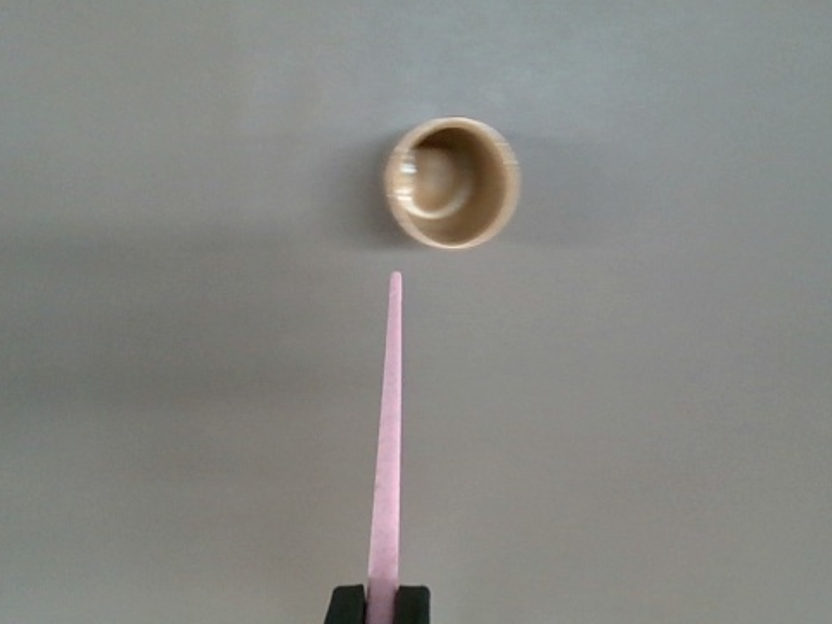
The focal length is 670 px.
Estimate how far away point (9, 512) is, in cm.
60.2
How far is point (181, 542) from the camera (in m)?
0.626
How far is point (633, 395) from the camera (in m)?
0.611
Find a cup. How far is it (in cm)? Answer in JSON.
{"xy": [452, 169], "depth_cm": 52.2}
